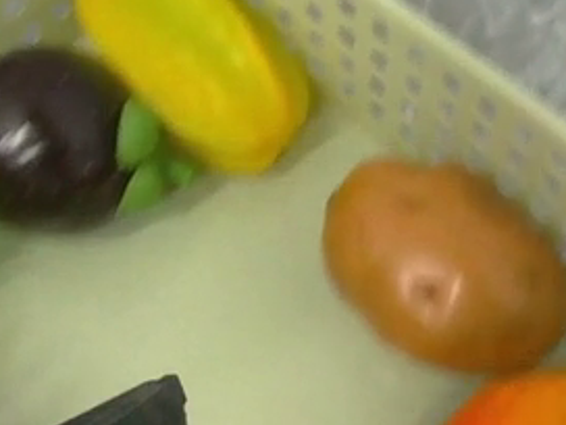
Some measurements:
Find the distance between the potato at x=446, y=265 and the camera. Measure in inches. 11.1 inches
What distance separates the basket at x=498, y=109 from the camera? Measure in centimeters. 28.8 centimeters
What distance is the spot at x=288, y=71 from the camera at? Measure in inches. 13.5 inches
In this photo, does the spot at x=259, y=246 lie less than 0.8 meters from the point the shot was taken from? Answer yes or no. yes
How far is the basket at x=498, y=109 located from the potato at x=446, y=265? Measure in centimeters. 5.4 centimeters
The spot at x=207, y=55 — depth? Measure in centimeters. 33.1 centimeters
